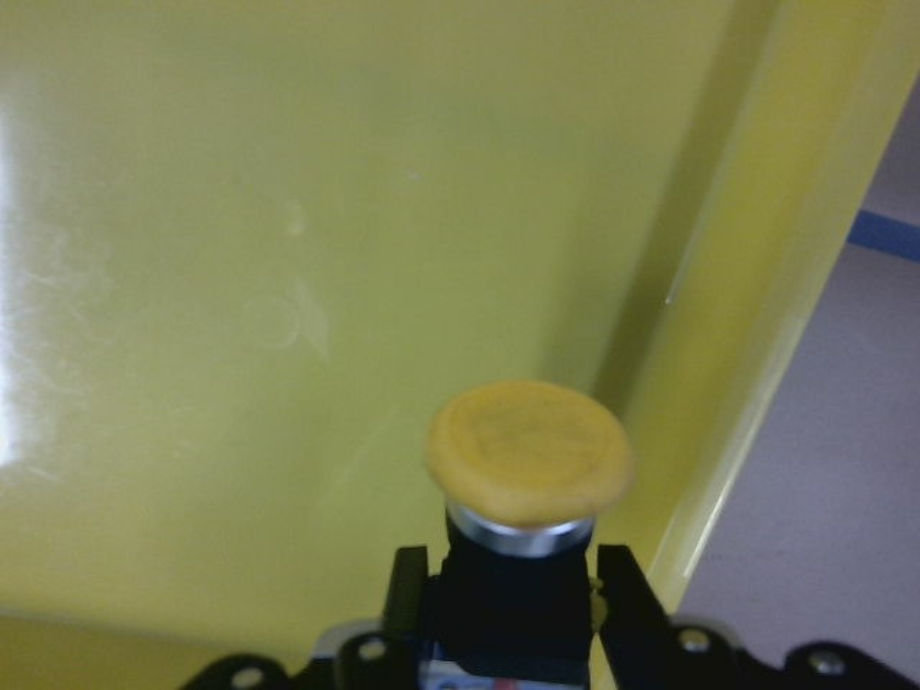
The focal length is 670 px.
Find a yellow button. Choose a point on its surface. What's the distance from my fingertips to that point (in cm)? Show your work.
Where the fingertips would meet: at (512, 585), depth ≈ 16.0 cm
Yellow button: at (528, 453), depth ≈ 12.6 cm
Ahead = object depth - fingertip depth = 12.6 - 16.0 = -3.4 cm
Right of the fingertips ≈ 0.1 cm
Down from the fingertips ≈ -3.7 cm
Distance = sqrt(ahead^2 + right^2 + down^2) = sqrt((-3.4)^2 + 0.1^2 + (-3.7)^2) = 5.0 cm
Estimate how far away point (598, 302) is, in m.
0.187
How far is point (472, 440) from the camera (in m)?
0.128
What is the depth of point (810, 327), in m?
0.220
